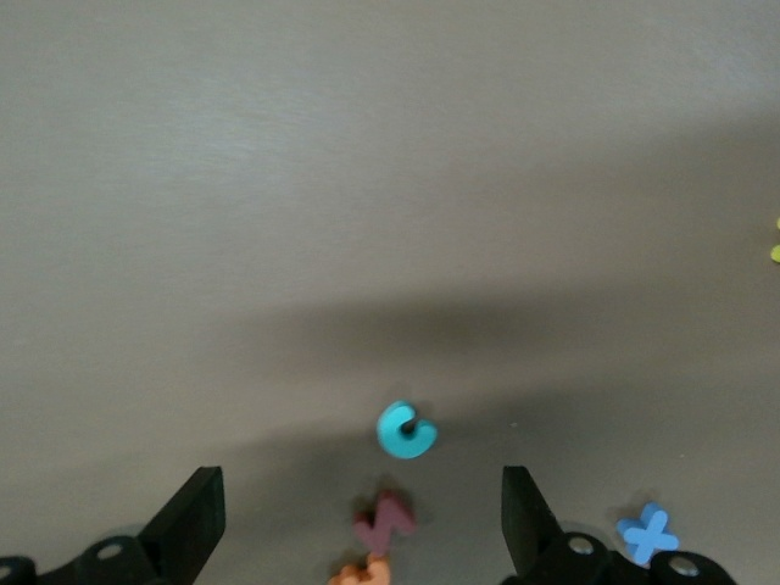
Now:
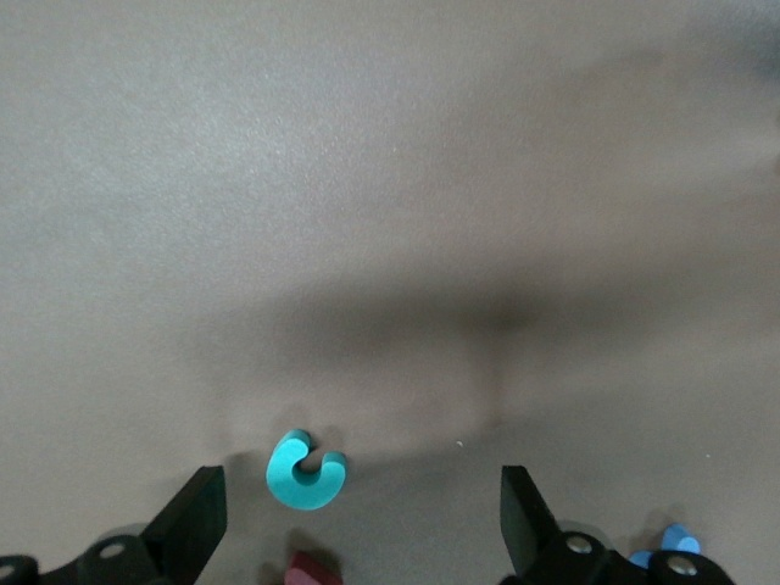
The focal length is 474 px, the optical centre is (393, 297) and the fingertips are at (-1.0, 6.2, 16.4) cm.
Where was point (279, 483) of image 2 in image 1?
[386, 436]
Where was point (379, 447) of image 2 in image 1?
[465, 417]
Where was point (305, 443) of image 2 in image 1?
[412, 409]
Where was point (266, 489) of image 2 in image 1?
[373, 441]
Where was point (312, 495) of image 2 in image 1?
[409, 448]
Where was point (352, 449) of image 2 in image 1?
[442, 417]
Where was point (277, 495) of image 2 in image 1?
[383, 445]
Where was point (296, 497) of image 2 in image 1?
[397, 448]
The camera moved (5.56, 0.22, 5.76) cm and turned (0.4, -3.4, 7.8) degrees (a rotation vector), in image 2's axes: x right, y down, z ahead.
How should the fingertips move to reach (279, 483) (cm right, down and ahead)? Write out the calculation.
Match in image 1: (386, 436)
Lens distortion: small
Without the rotation = (386, 436) rotated by (-0.4, 3.4, -7.8) degrees = (433, 438)
Shift in x = 433 - 279 = 154 px
Pixels from centre = 433 - 393 = 40 px
Depth = (focal length · move right - pixels from centre · move ahead) / shift = (474 · 5.56 - 40 · 5.76) / 154 = (2635.44 - 230.4) / 154 = 2405.04 / 154 = 15.6 cm
Right of the camera = (x - centre x) · depth / focal length = (279 - 393) · 15.6 / 474 = -3.8 cm
Down from the camera = (y - centre y) · depth / focal length = (483 - 297) · 15.6 / 474 = 6.1 cm
From the fingertips = (right, down, depth) - fingertips = (-3.8, 6.1, 15.6) - (-1.0, 6.2, 16.4) = (-2.8, -0.1, -0.8) cm
Would closing now pinch that exact spot? maybe
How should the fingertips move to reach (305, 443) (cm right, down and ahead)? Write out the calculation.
Match in image 1: (412, 409)
Lens distortion: small
Without the rotation = (412, 409) rotated by (-0.4, 3.4, -7.8) degrees = (456, 408)
Shift in x = 456 - 305 = 151 px
Pixels from centre = 456 - 393 = 63 px
Depth = (focal length · move right - pixels from centre · move ahead) / shift = (474 · 5.56 - 63 · 5.76) / 151 = (2635.44 - 362.88) / 151 = 2272.56 / 151 = 15.1 cm
Right of the camera = (x - centre x) · depth / focal length = (305 - 393) · 15.1 / 474 = -2.8 cm
Down from the camera = (y - centre y) · depth / focal length = (443 - 297) · 15.1 / 474 = 4.7 cm
From the fingertips = (right, down, depth) - fingertips = (-2.8, 4.7, 15.1) - (-1.0, 6.2, 16.4) = (-1.8, -1.5, -1.3) cm
Would closing now pinch that exact spot? maybe
